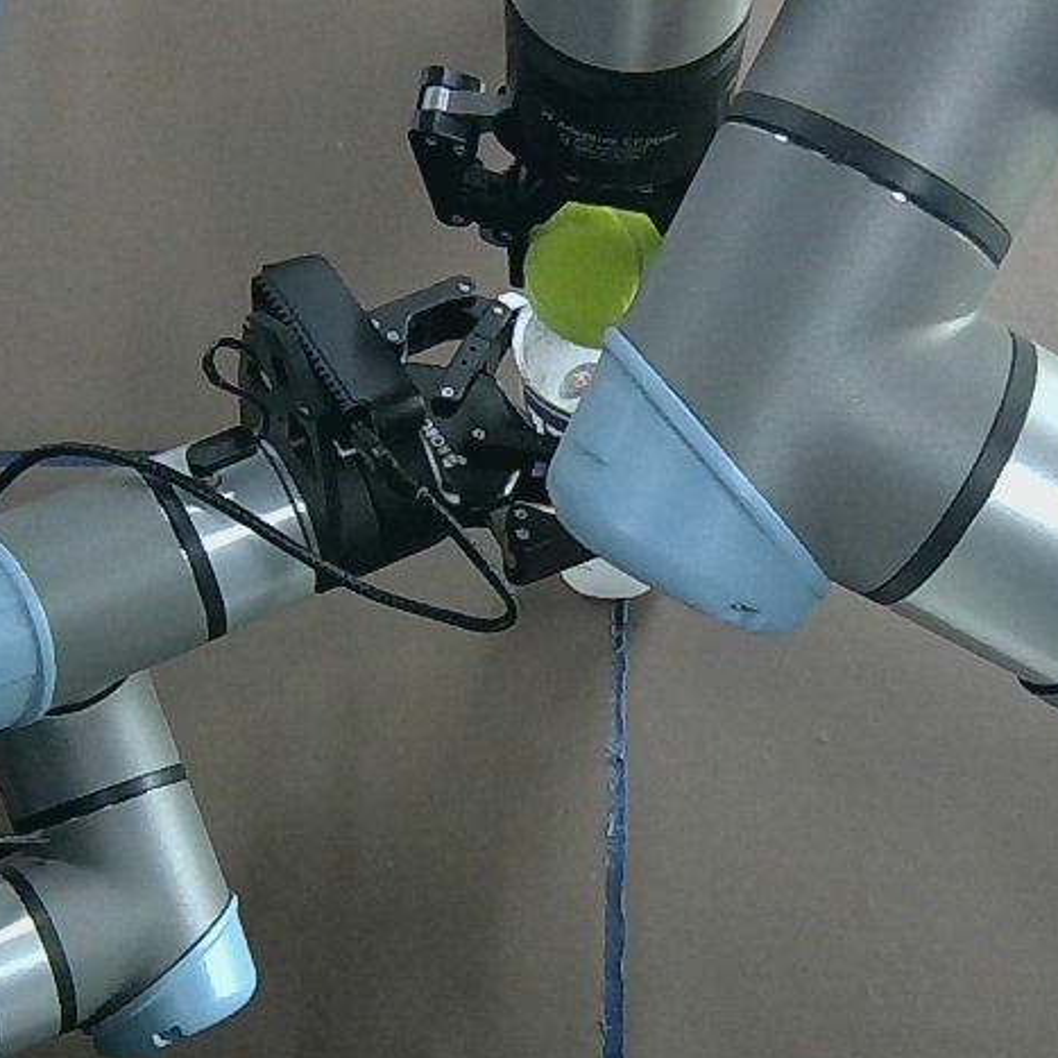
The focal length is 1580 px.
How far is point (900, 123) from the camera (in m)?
0.346
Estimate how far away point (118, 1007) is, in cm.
66.4
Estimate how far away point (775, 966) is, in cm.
79.6
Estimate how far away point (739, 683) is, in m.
0.854
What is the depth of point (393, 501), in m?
0.630
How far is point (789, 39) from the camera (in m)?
0.360
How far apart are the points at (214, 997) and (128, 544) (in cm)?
20.9
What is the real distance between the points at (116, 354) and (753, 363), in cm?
66.6
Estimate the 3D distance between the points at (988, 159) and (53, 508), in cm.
38.4
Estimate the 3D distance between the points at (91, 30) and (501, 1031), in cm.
67.2
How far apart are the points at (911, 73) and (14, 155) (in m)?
0.783
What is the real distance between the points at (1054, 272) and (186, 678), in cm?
55.2
